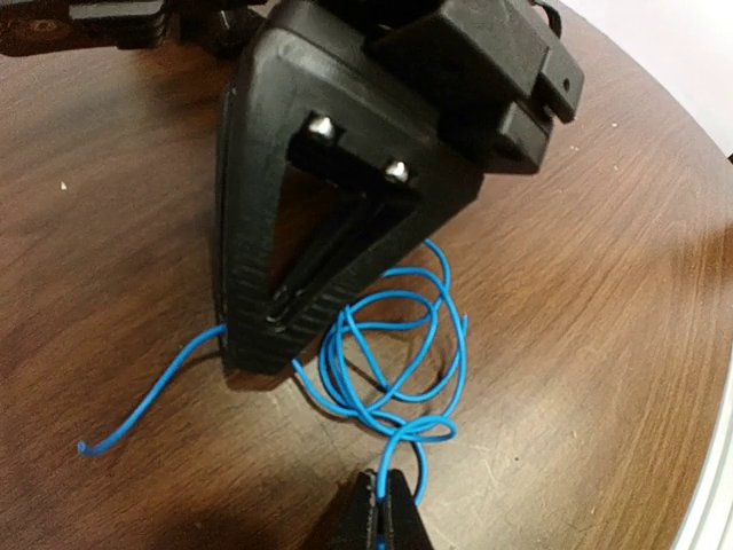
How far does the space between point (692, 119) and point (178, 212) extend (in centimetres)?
69.5

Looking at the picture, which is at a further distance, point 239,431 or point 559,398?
point 559,398

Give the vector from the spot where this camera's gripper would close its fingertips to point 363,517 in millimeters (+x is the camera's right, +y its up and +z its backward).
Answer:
(-4, 6, 23)

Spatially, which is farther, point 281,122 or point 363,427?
point 363,427

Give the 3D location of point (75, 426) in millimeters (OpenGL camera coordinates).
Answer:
(-89, -41, -84)

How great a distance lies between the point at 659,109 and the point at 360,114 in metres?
0.505

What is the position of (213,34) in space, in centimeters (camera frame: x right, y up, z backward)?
(-7.8, 12.1, -14.7)

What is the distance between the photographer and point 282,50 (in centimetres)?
6.3

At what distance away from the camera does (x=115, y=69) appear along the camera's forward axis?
15.0cm

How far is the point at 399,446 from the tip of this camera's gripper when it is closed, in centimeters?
1.9

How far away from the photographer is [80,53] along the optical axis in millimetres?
150

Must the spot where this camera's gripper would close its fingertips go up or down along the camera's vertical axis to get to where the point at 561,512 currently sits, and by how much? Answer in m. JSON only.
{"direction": "down", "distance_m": 0.029}

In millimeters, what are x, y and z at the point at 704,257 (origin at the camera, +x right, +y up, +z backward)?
(262, 24, -229)

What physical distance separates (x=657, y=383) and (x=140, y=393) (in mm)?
219

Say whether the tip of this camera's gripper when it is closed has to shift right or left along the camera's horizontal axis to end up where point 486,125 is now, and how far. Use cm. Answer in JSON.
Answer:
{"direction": "right", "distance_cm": 2.3}

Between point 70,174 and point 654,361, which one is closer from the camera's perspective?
point 70,174

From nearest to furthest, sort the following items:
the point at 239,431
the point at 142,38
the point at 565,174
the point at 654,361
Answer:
the point at 142,38 → the point at 239,431 → the point at 654,361 → the point at 565,174

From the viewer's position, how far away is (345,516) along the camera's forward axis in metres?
0.070

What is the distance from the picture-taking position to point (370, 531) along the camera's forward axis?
6.7 cm

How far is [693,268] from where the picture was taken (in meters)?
0.213

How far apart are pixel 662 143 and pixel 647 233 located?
19.0 cm

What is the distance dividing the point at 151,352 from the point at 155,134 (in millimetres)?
96

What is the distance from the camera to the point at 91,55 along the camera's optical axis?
0.150 m

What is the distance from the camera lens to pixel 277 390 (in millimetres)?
109

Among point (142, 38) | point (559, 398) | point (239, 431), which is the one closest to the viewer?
point (142, 38)

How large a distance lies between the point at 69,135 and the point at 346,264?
0.145 meters

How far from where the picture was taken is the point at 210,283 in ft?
0.384
